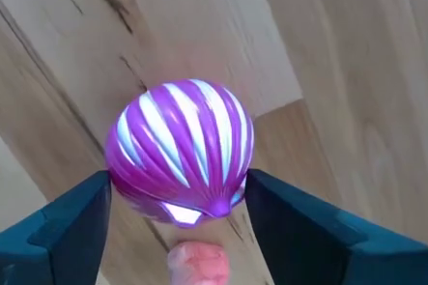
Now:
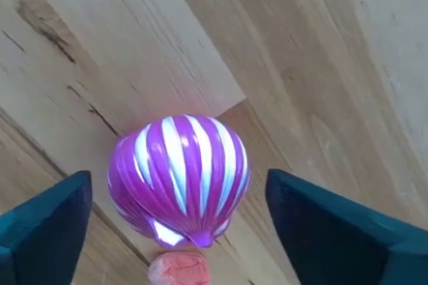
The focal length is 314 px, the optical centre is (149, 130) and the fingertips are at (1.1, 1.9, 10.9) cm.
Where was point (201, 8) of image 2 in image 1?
out of view
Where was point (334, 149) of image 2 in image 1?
[385, 165]
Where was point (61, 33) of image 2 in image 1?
[124, 0]
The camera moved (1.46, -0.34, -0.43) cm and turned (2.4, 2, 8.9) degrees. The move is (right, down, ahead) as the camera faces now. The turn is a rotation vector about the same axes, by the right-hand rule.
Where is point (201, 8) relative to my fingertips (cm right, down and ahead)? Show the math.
Same point in image 1: out of view, so can't triangulate
Depth by eye: about 12.4 cm
Right of the camera = (x - centre x) * depth / focal length = (201 - 149) * 12.4 / 314 = 2.1 cm
Down from the camera = (y - centre y) * depth / focal length = (8 - 130) * 12.4 / 314 = -4.8 cm
Offset = (right, down, depth) - fingertips = (2.1, -4.8, 12.4) - (1.1, 1.9, 10.9) = (1.0, -6.7, 1.5) cm
Between the fingers? no
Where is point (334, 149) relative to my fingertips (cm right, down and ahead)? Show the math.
Same point in image 1: (385, 165)
Lens distortion: small
Without the rotation = (385, 165) rotated by (-2.4, -2, -8.9) degrees = (372, 142)
Parallax in x = 372 - 334 = 38 px
Pixels from centre = 372 - 149 = 223 px
Depth = (focal length * move right - pixels from centre * move ahead) / parallax = (314 * 1.46 - 223 * (-0.43)) / 38 = (458.44 - (-95.89)) / 38 = 554.33 / 38 = 14.6 cm
Right of the camera = (x - centre x) * depth / focal length = (334 - 149) * 14.6 / 314 = 8.6 cm
Down from the camera = (y - centre y) * depth / focal length = (149 - 130) * 14.6 / 314 = 0.9 cm
Offset = (right, down, depth) - fingertips = (8.6, 0.9, 14.6) - (1.1, 1.9, 10.9) = (7.5, -1.0, 3.7) cm
Between the fingers? no
